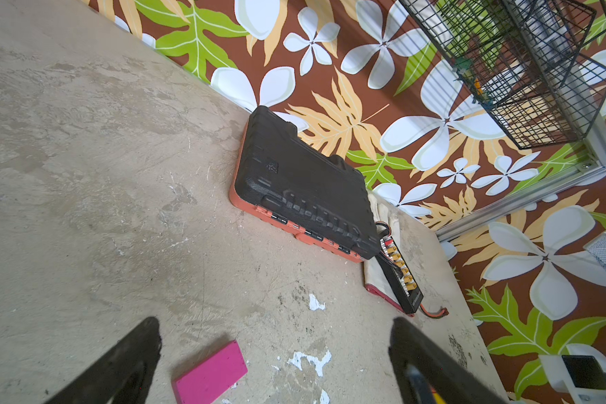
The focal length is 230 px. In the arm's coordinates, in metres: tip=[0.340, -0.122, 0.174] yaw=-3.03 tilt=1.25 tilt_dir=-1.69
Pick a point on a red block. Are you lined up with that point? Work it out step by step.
Red block: pixel (201, 386)
Where the gripper would land if lowered straight down: (161, 380)
Error right in the image ≈ 0.030 m
Error up in the image ≈ -0.004 m
Image right, in the arm's axes = (cos(yaw), sin(yaw)) = (cos(-3.03), sin(-3.03)) = (-0.994, -0.111)
Image up, in the arm's axes = (-sin(yaw), cos(yaw)) = (0.111, -0.994)
Move = error right × image right + error up × image up = 0.030 × (-0.994, -0.111) + (-0.004) × (0.111, -0.994) = (-0.030, 0.001) m
New position = tip + move = (0.340, -0.122) + (-0.030, 0.001) = (0.310, -0.121) m
Distance to move = √((-0.030)² + 0.001²) = 0.030 m
Lined up (within 0.02 m)? 0.030 ≥ 0.02, so no
